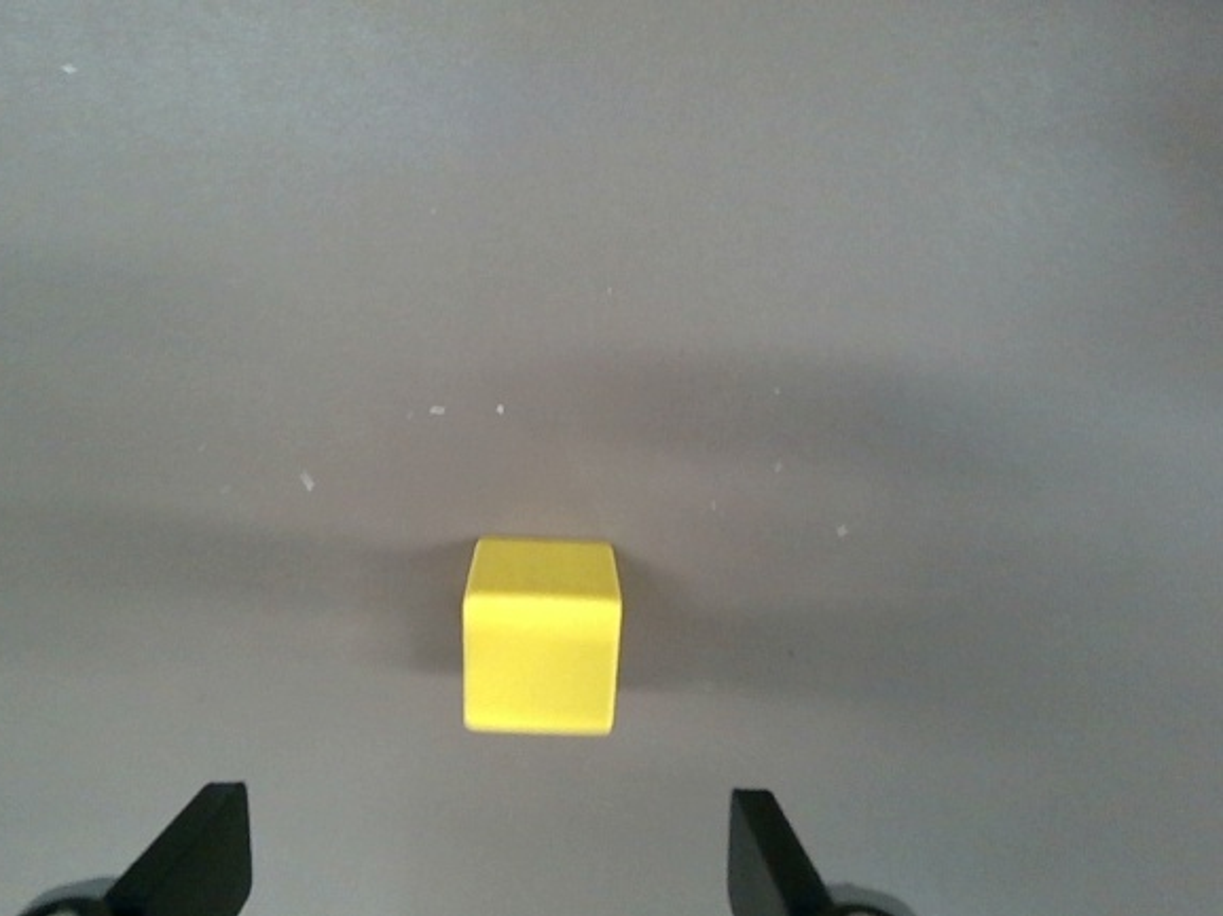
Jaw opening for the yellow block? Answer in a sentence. The yellow block is approximately 49 millimeters in width.
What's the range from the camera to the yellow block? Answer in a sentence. The yellow block has a depth from the camera of 261 millimeters.
